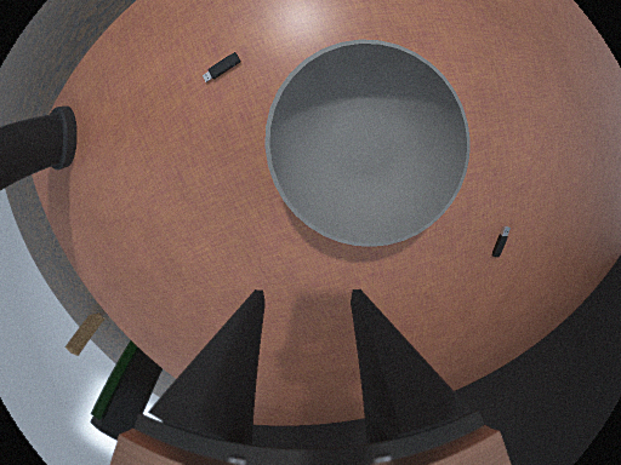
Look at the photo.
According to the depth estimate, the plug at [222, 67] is 13.0cm from the camera.
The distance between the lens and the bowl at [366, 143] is 16.1cm.
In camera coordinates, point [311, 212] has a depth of 15.4cm.
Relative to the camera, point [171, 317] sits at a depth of 27.1cm.
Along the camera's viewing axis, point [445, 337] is 28.6cm out.
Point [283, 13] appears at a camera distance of 11.3cm.
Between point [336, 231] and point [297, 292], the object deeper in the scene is point [297, 292].
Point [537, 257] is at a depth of 21.7cm.
